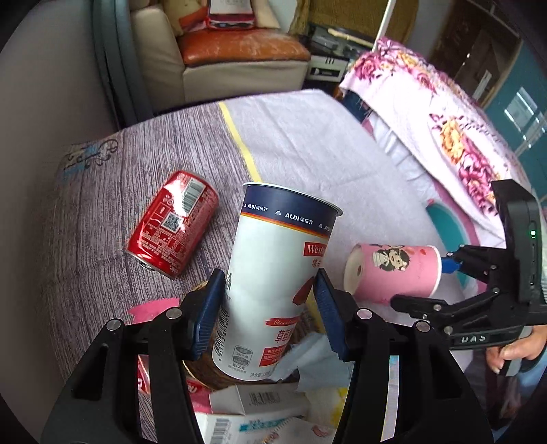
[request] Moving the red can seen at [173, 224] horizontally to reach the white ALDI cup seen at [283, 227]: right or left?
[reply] Right.
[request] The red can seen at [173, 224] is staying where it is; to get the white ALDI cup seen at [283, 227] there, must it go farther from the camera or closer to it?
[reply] Farther.
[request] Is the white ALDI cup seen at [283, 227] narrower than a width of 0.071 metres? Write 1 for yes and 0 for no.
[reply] 1
